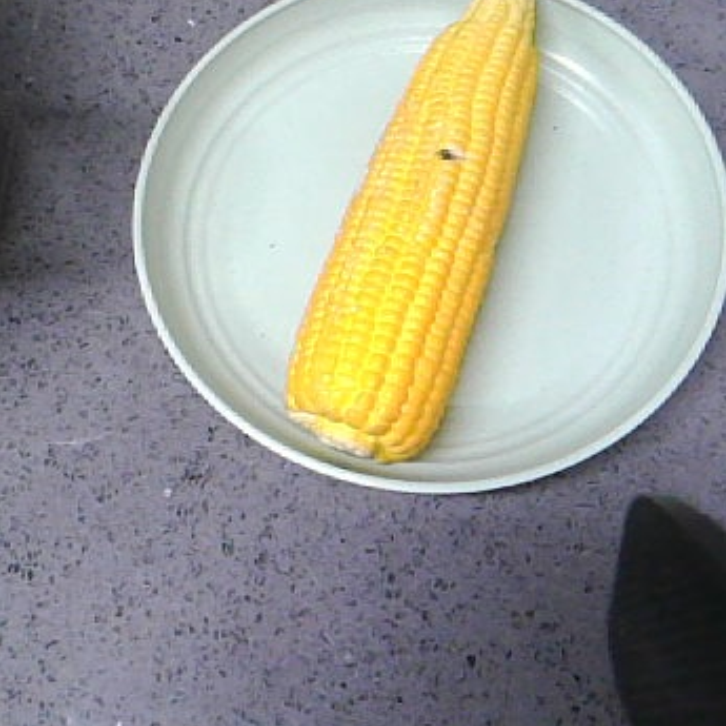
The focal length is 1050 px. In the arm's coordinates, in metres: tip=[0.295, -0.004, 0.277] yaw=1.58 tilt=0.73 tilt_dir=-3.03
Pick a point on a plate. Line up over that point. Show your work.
Plate: pixel (602, 304)
Where the gripper would land: (349, 652)
Gap right in the image: about 0.085 m
Gap up in the image: about 0.110 m
Image right, in the arm's axes = (cos(yaw), sin(yaw)) = (cos(1.58), sin(1.58)) = (-0.009, 1.000)
Image up, in the arm's axes = (-sin(yaw), cos(yaw)) = (-1.000, -0.009)
Move = gap right * image right + gap up * image up = 0.085 * (-0.009, 1.000) + 0.110 * (-1.000, -0.009) = (-0.111, 0.084) m
New position = tip + move = (0.295, -0.004) + (-0.111, 0.084) = (0.184, 0.080) m
Distance to move = sqrt((-0.111)^2 + 0.084^2) = 0.139 m
Lined up already (within 0.02 m)? 0.139 >= 0.02, so no
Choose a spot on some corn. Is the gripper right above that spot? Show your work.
Corn: pixel (396, 297)
Where the gripper would land: (349, 652)
Gap right in the image: about 0.016 m
Gap up in the image: about 0.098 m
Image right, in the arm's axes = (cos(yaw), sin(yaw)) = (cos(1.58), sin(1.58)) = (-0.009, 1.000)
Image up, in the arm's axes = (-sin(yaw), cos(yaw)) = (-1.000, -0.009)
Move = gap right * image right + gap up * image up = 0.016 * (-0.009, 1.000) + 0.098 * (-1.000, -0.009) = (-0.098, 0.015) m
New position = tip + move = (0.295, -0.004) + (-0.098, 0.015) = (0.197, 0.011) m
Distance to move = sqrt((-0.098)^2 + 0.015^2) = 0.099 m
Lined up (within 0.02 m)? 0.099 >= 0.02, so no
